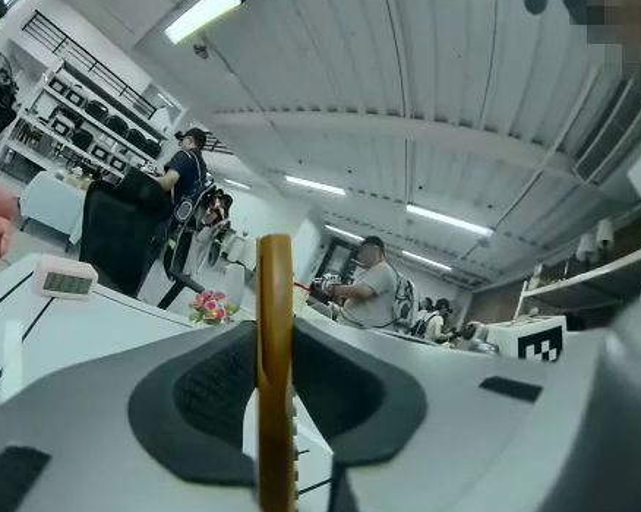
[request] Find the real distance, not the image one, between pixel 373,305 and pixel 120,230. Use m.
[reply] 1.74
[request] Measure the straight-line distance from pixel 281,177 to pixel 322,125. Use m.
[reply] 2.53
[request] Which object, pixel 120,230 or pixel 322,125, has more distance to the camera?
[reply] pixel 322,125
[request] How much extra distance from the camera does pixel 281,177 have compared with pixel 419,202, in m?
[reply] 1.08
